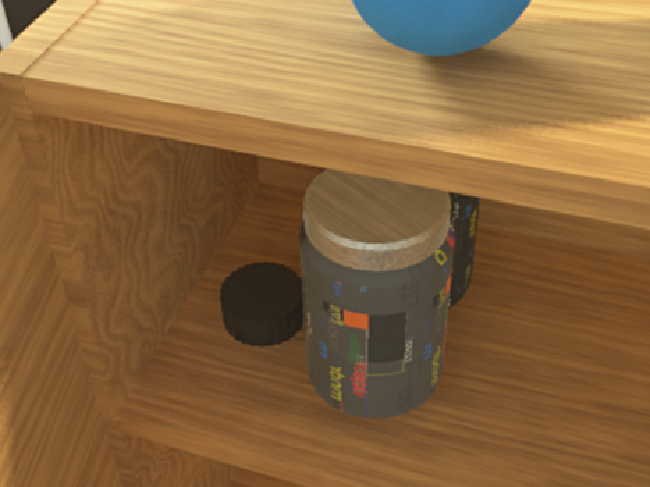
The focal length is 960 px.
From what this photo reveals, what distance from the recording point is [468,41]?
0.31m

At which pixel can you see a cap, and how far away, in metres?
(262,304), 0.484 metres

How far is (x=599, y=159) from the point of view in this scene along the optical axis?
0.29 m

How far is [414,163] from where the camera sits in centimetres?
29.9

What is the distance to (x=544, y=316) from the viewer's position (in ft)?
1.64

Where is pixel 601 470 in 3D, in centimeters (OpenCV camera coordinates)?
(12.3, 10.1, 42.9)

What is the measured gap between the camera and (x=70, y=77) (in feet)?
1.08

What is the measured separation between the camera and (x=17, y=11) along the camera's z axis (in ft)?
7.98

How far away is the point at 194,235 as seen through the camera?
0.51 meters

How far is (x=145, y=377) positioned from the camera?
1.557 ft

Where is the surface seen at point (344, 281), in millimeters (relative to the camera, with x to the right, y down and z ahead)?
(8, 16, 390)

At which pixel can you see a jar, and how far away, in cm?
(375,291), 38.9 cm

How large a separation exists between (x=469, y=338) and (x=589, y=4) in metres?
0.19
